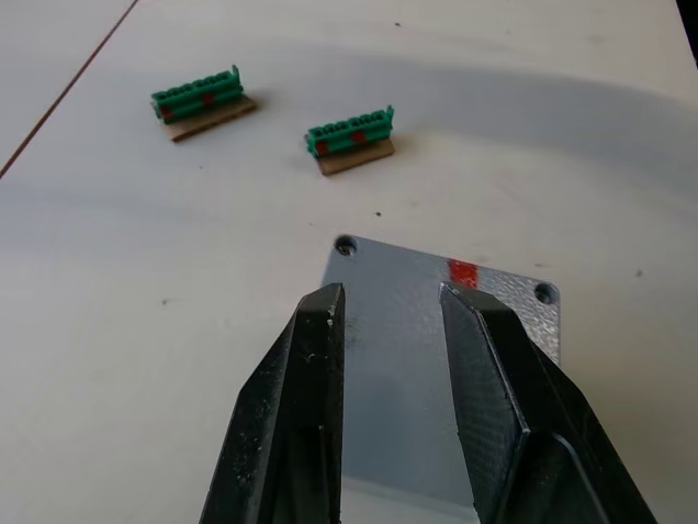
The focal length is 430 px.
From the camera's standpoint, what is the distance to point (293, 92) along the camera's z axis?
25.8 cm

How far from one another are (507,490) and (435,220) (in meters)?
0.170

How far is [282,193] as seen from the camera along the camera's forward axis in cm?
22.1

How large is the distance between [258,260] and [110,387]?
79 millimetres

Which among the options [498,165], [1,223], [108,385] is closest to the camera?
[108,385]

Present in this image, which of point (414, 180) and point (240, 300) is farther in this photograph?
point (414, 180)

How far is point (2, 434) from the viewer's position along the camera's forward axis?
0.155 metres

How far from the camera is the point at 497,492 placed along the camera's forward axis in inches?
2.55

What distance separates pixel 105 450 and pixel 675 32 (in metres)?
0.456

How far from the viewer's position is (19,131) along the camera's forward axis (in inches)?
8.88

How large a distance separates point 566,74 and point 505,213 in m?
0.138

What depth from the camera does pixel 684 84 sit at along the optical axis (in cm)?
29.8

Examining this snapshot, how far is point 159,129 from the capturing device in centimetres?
23.5

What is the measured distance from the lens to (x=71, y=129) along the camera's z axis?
0.230m

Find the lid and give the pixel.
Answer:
(438, 363)

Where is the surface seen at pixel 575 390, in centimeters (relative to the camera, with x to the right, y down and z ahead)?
(3.5, 2.0, 6.5)

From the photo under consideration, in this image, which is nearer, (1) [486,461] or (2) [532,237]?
(1) [486,461]

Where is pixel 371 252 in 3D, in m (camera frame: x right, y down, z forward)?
(0.008, -0.003, 0.146)
